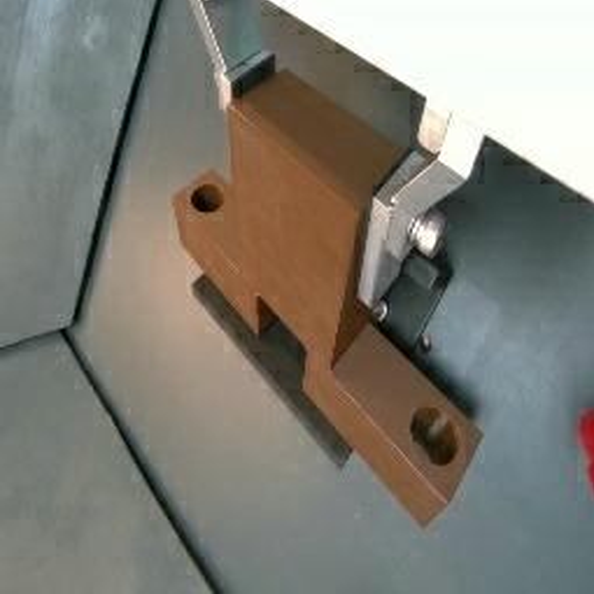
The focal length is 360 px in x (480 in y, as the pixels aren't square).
The point at (390,52) sits 7.6 cm from the camera.
In this image, the depth of the point at (534,348) is roughly 16.8 cm.
Looking through the camera, the point at (157,546) is about 28.0 cm away.
The additional distance from the camera to the point at (185,94), beyond the point at (504,173), is 10.3 cm.
The direct distance between the point at (534,348) and the point at (71,506) works out to 33.9 cm.
